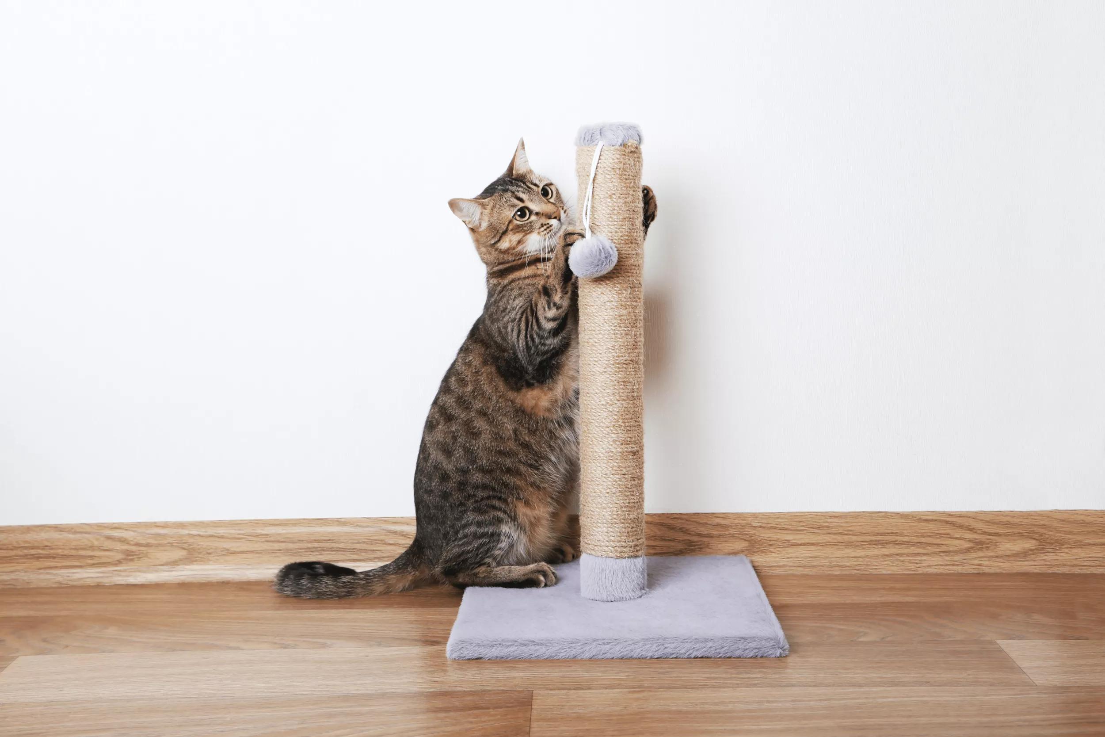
Input: how long the grey fur base mat at (624, 629) is? No need to be exact.
Output: 0.3 m.
Input: What size is the white hanging cord at (590, 191) along its longest edge? No need to be exact.
Output: 0.1 m.
Input: How long is the sisal rope post at (612, 370) please? No need to be exact.
Output: 0.5 m.
Input: Set the gripper width for the cat scratching post at (613, 479): how wide is it? No need to be exact.
Output: 0.3 m.
Input: Planning a pinch grasp on the tabby cat at (494, 413): how wide is it? No need to be exact.
Output: 0.2 m.
